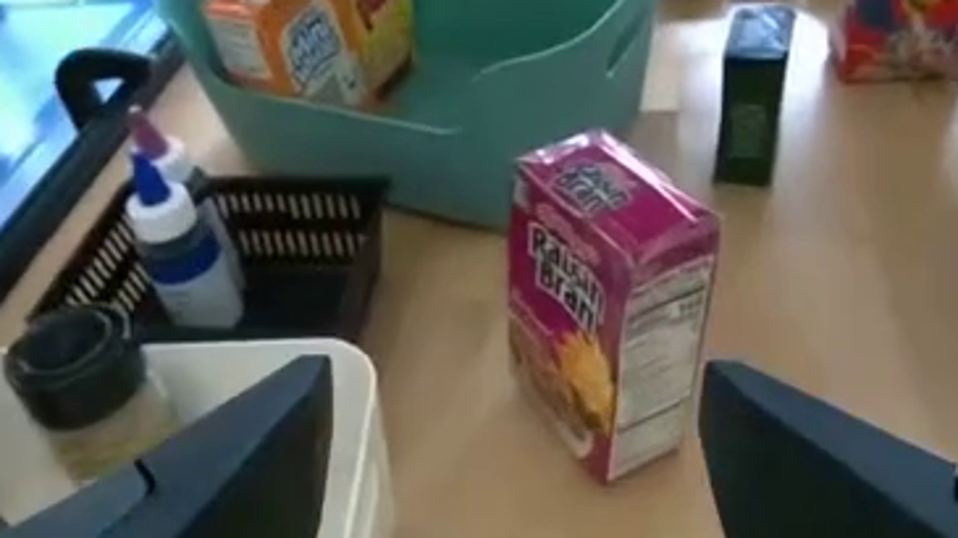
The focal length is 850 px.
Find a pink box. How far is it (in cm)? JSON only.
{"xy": [610, 303], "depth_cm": 28.5}
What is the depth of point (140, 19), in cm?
279.0
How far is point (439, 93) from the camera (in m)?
0.58
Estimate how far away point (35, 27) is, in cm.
287.5
